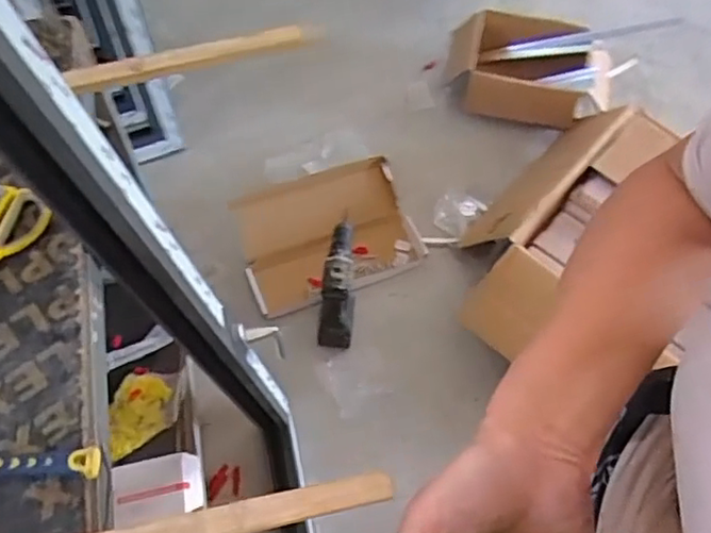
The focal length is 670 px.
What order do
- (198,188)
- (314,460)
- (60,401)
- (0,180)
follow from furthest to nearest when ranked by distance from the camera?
(198,188)
(314,460)
(0,180)
(60,401)

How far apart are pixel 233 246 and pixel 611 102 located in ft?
3.674

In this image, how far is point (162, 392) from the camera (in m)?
1.341

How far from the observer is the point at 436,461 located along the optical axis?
145.5 centimetres

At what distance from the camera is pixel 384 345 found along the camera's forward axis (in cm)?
154.6

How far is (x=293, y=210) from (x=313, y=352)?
384mm

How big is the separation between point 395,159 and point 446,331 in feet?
2.331

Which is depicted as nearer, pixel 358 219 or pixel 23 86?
pixel 23 86

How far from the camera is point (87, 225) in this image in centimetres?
66.4

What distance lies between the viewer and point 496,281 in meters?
1.480

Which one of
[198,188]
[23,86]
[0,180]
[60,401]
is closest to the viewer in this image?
[23,86]

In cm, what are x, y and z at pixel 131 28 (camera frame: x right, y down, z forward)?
(-55.0, -58.3, 163.3)

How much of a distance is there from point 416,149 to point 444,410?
3.029ft

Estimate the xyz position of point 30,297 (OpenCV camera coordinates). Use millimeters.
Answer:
(-326, 31, 657)

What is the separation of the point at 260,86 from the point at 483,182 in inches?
31.88

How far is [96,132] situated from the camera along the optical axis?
0.638m

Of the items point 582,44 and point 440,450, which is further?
point 582,44

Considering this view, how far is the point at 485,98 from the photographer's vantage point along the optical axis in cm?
184.5

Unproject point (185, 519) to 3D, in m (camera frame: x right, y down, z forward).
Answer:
(-0.140, 0.209, 0.539)

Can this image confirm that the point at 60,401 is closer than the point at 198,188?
Yes

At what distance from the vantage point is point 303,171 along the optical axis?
1845 mm

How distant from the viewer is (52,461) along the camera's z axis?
0.557m

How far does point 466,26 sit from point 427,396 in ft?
3.500
